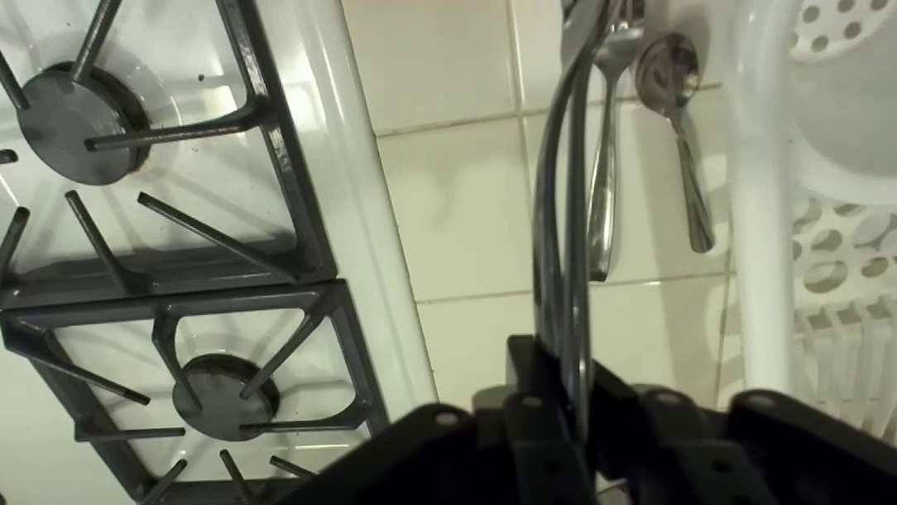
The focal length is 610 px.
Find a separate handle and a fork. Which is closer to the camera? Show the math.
Separate handle: pixel (604, 170), depth ≈ 33.7 cm
Fork: pixel (619, 46), depth ≈ 29.7 cm
Depths: 29.7 < 33.7
Closer: fork
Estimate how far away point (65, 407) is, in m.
0.498
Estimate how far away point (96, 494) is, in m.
0.581
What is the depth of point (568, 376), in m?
0.142
